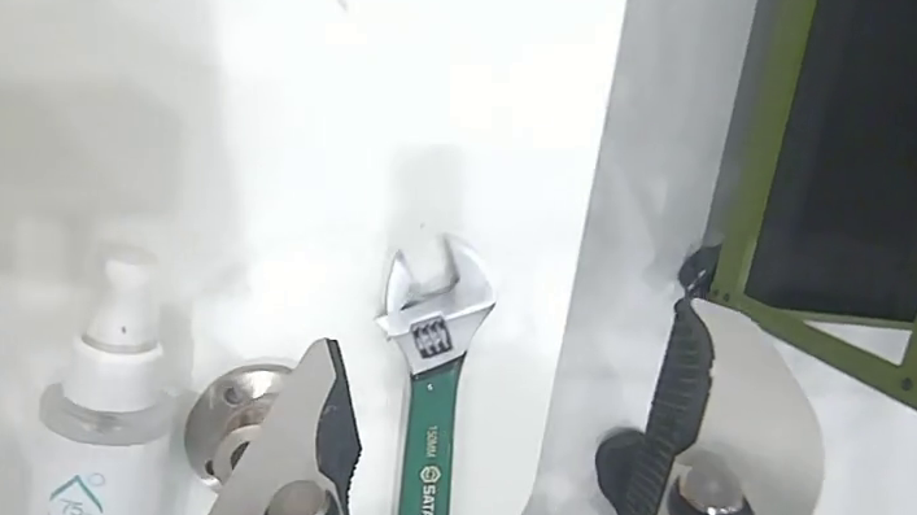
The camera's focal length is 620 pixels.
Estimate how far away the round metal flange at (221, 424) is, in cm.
22.9
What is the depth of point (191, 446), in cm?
22.6
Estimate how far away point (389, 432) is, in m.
0.24
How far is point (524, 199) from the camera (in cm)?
22.2
